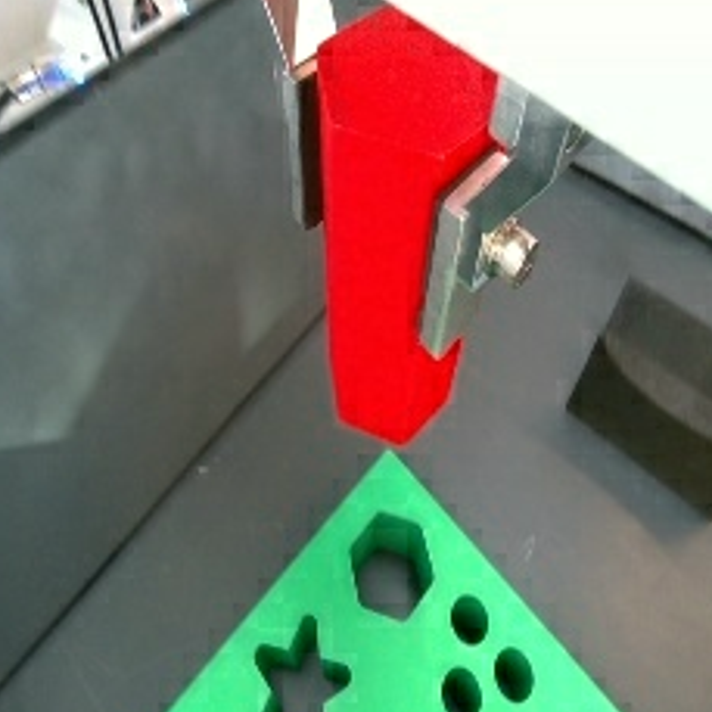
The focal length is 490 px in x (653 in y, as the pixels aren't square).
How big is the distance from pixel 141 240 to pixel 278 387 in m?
0.14

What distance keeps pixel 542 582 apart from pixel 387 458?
0.13 meters

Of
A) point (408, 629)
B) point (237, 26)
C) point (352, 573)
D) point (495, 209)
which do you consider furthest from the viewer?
point (237, 26)

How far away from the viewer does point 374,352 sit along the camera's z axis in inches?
6.23

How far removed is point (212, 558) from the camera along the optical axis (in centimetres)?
35.8

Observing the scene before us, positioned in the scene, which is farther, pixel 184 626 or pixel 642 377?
pixel 642 377

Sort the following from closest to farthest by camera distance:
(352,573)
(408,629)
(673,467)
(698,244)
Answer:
(408,629) < (352,573) < (673,467) < (698,244)

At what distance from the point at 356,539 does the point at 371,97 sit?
0.24 meters

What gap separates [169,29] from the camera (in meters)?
0.37

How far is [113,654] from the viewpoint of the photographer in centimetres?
32.8

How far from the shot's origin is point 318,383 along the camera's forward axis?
1.401 ft

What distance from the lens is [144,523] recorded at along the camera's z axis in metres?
0.37

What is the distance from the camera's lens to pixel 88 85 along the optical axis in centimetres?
34.6

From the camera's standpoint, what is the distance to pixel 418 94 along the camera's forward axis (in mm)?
123

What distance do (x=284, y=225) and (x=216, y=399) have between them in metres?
0.13

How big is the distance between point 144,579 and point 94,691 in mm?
59

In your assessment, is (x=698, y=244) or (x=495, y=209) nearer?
(x=495, y=209)

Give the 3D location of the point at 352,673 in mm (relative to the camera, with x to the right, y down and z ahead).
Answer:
(-2, 136, 276)

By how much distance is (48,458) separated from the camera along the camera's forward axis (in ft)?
1.08

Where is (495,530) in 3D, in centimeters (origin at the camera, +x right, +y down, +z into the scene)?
(10.5, 9.8, 36.5)

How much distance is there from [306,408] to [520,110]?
0.34m

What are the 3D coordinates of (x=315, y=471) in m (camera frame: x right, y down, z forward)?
(-0.032, 0.069, 0.389)

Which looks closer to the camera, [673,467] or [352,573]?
[352,573]
